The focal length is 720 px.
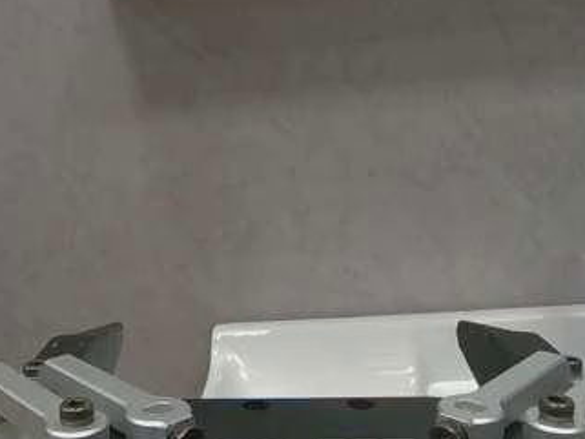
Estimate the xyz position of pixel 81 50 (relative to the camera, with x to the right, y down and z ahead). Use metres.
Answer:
(-0.214, -0.172, 0.703)

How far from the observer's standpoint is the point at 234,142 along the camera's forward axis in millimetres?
723

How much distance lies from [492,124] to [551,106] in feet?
0.190

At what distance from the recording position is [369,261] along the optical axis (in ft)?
2.464

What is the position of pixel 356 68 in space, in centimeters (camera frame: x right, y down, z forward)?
(6.2, -14.9, 70.0)

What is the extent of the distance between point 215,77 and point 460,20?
9.59 inches

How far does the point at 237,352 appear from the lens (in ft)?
2.436

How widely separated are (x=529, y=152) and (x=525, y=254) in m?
0.105

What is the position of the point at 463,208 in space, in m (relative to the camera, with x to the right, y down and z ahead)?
(0.172, -0.012, 0.733)

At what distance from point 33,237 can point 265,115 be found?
28.2 centimetres

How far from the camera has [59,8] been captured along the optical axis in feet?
2.274

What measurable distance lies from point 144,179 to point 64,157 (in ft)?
0.287

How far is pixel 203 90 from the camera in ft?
2.329

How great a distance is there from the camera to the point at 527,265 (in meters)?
0.747

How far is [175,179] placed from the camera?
735mm

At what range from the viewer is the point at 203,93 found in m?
0.711

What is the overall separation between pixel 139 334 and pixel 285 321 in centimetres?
16.0

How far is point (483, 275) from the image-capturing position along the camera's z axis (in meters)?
0.751
